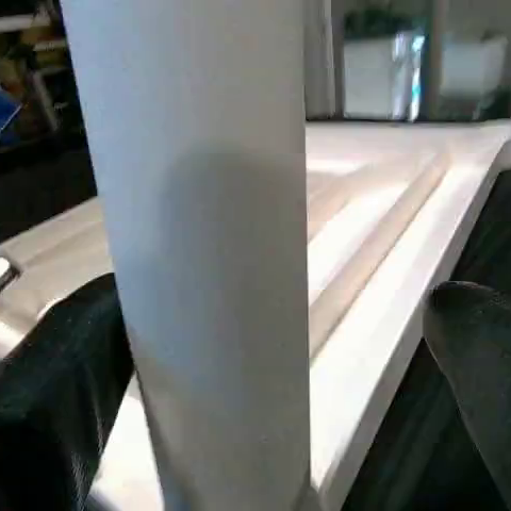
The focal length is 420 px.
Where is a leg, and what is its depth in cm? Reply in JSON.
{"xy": [207, 245], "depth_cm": 6.9}
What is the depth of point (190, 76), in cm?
6.0
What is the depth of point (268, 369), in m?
0.082
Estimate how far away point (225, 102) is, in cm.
6.2
